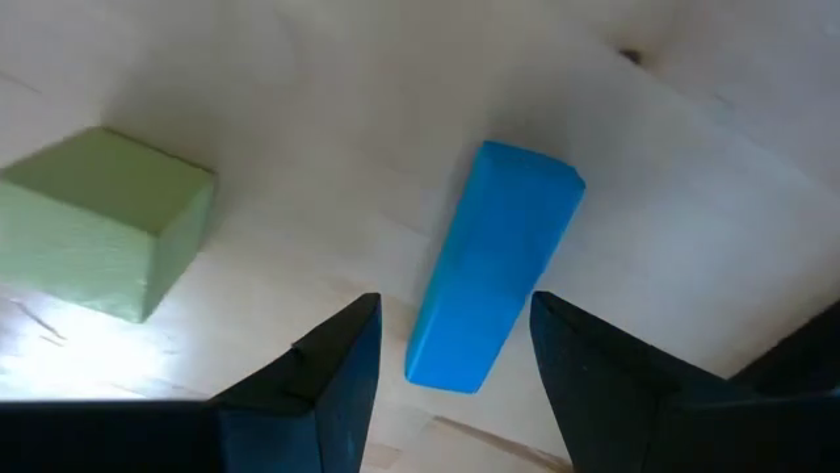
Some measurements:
In the camera view, does sliding the light green block @ column 106, row 225 away from the blue bar block @ column 492, row 284 mean moving it left or right?
Answer: Left.
If a wiper moved leftward across the whole photo, which would it pass later, the light green block @ column 106, row 225 or the blue bar block @ column 492, row 284?
Answer: The light green block.
